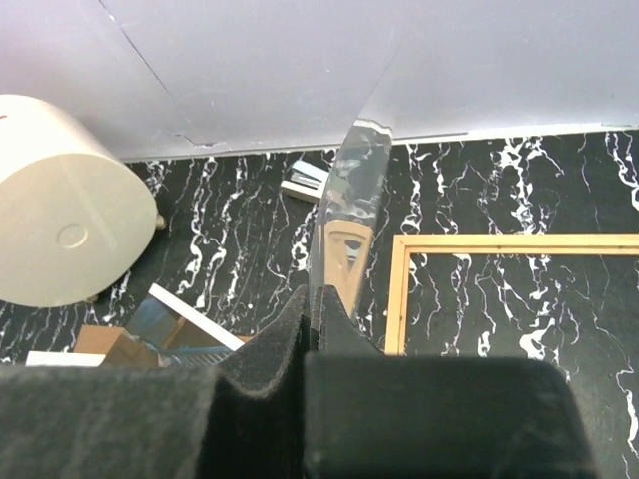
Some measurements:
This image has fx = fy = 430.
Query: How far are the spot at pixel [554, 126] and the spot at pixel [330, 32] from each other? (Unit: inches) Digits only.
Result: 12.9
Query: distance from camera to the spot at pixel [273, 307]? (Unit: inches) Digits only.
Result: 23.3
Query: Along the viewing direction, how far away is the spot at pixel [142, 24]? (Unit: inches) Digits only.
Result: 21.6
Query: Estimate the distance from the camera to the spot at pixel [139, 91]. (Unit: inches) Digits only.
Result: 26.0
